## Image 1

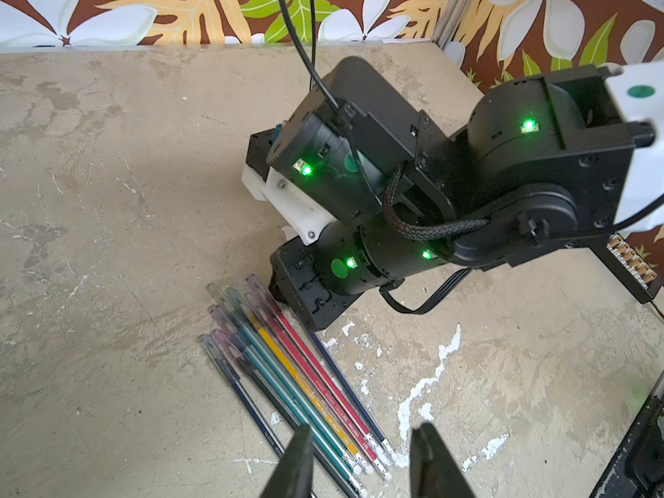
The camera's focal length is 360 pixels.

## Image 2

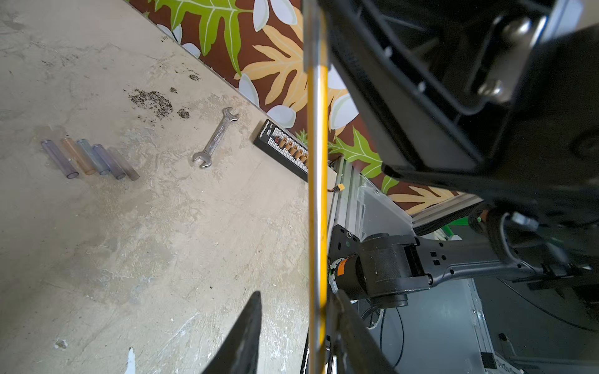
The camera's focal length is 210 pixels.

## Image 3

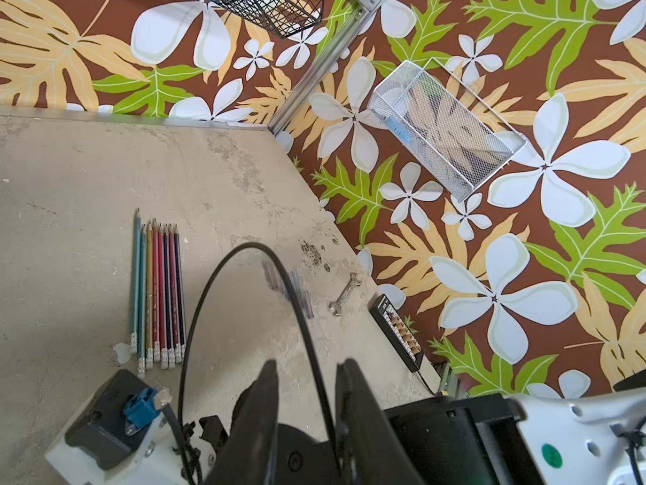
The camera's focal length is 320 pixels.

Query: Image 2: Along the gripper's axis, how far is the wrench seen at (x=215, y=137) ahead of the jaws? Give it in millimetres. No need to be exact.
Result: Roughly 303 millimetres.
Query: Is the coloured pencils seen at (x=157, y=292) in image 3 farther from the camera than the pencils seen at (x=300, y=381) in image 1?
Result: Yes.
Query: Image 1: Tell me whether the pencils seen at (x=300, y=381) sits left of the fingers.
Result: Yes.
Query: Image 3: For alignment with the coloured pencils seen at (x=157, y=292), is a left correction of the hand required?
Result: Yes.
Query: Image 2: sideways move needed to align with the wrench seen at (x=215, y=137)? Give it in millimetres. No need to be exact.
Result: 146 millimetres left.
